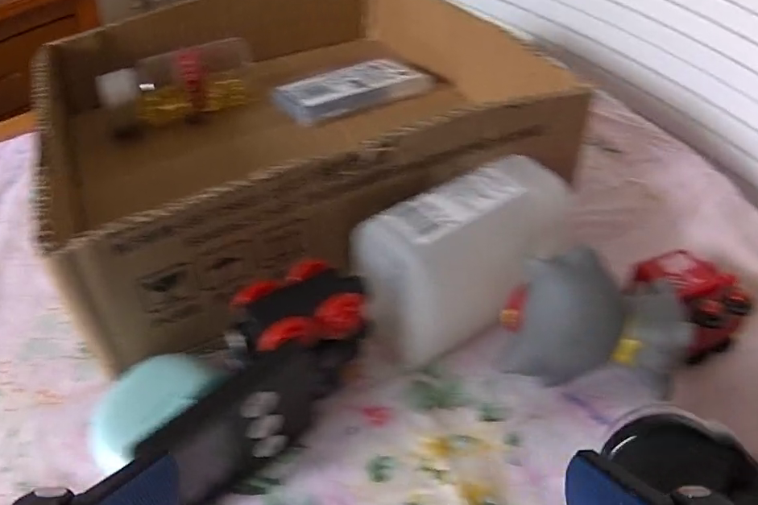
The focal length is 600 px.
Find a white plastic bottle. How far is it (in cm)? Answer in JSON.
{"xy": [440, 261], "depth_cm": 20.9}
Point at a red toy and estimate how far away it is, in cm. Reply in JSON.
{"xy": [712, 293], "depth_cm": 24.2}
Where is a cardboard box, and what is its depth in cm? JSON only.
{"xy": [148, 232], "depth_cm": 19.3}
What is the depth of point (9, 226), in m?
0.31
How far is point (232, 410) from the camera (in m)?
0.18
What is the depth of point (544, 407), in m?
0.23
